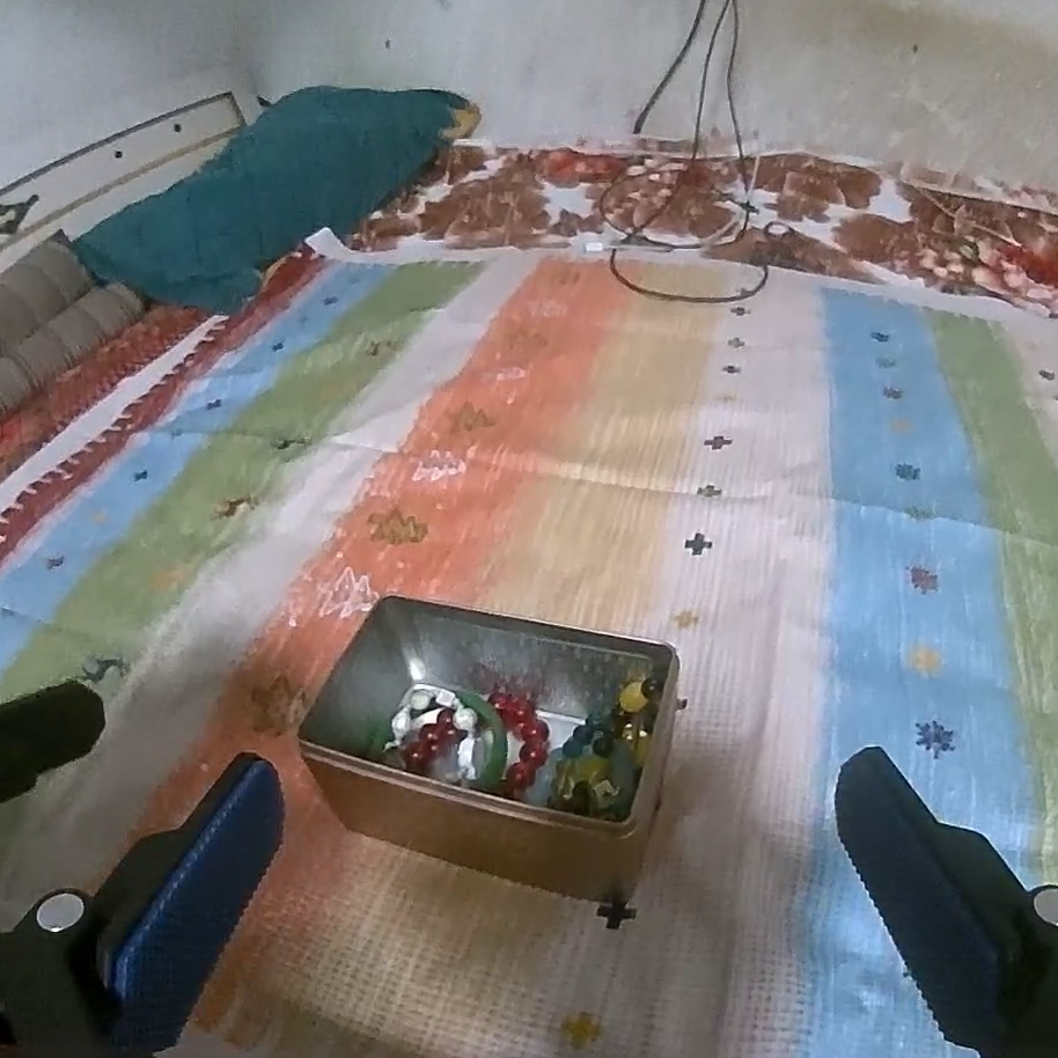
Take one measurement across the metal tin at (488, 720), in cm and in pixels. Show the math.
Actual span: about 11.0 cm
Opposite edges: (459, 863), (509, 617)
Span in pixels = sqrt((509 - 459)^2 + (863 - 617)^2) = 251 px
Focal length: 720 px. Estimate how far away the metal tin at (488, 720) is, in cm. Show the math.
Depth = focal length * actual span / span in pixels = 720 * 11.0 / 251 = 31.6 cm
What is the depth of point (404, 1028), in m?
0.229
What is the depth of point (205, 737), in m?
0.332
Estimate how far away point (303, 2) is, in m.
0.929
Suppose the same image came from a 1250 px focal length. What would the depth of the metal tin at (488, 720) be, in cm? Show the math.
Depth = focal length * actual span / span in pixels = 1250 * 11.0 / 251 = 54.8 cm
